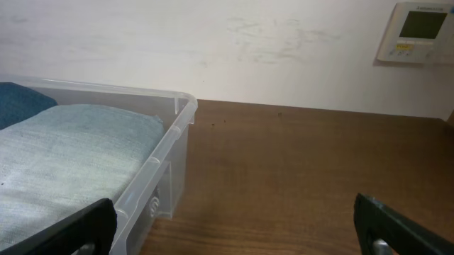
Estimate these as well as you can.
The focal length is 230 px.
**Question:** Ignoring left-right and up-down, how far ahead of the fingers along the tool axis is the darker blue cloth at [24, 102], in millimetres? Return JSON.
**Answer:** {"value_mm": 195}

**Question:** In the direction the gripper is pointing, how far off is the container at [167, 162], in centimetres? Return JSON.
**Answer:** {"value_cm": 10.5}

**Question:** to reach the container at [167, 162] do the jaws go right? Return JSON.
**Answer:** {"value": false}

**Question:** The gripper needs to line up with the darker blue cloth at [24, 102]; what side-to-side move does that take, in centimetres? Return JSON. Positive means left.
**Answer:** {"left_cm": 24.9}

